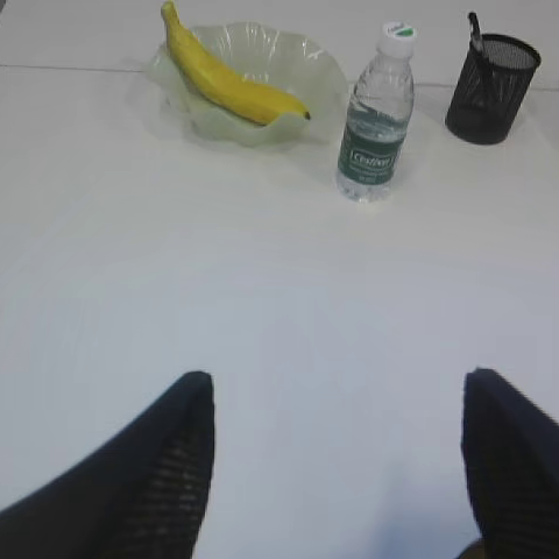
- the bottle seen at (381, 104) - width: 5.6 cm
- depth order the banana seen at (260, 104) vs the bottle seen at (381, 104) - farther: the banana
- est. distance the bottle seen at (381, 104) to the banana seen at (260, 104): 16.9 cm
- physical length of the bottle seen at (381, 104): 17.2 cm
